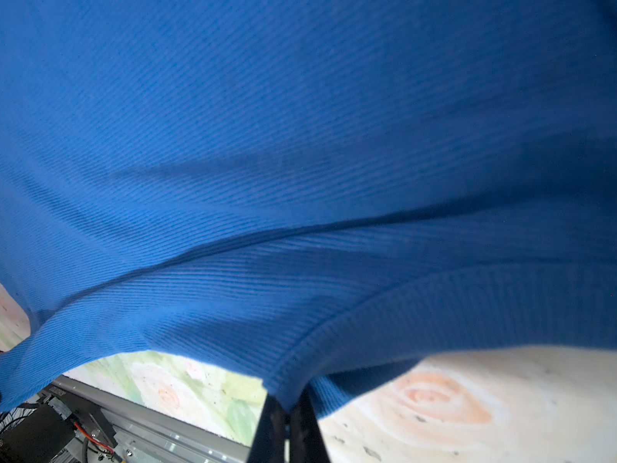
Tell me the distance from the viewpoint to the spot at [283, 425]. Approx. 6.6 cm.
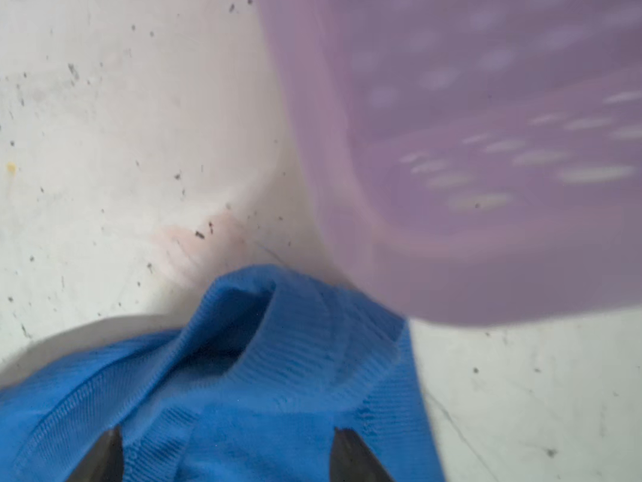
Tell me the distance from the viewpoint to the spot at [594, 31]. Approx. 12.5 cm.
